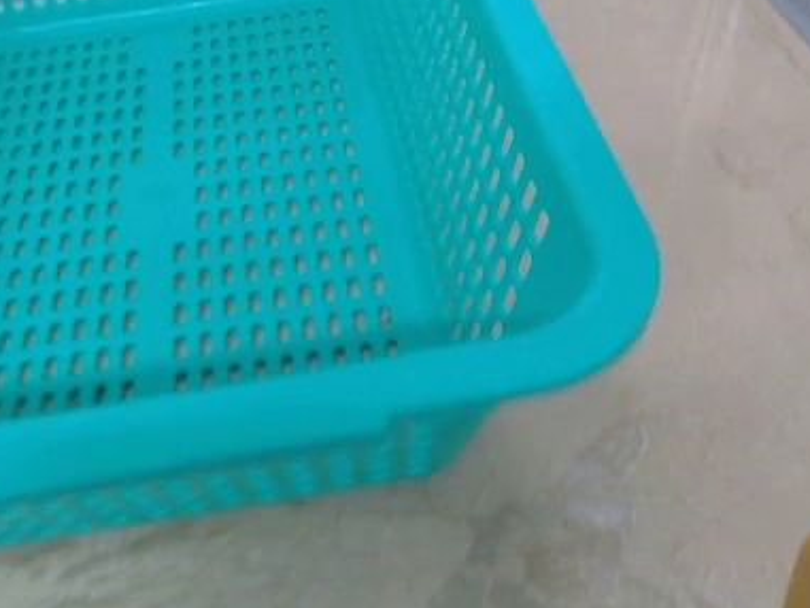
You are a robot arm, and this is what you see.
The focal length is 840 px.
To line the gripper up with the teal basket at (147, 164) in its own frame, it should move 0.093 metres to the left and 0.048 metres down.
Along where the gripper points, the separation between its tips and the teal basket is 0.266 metres.
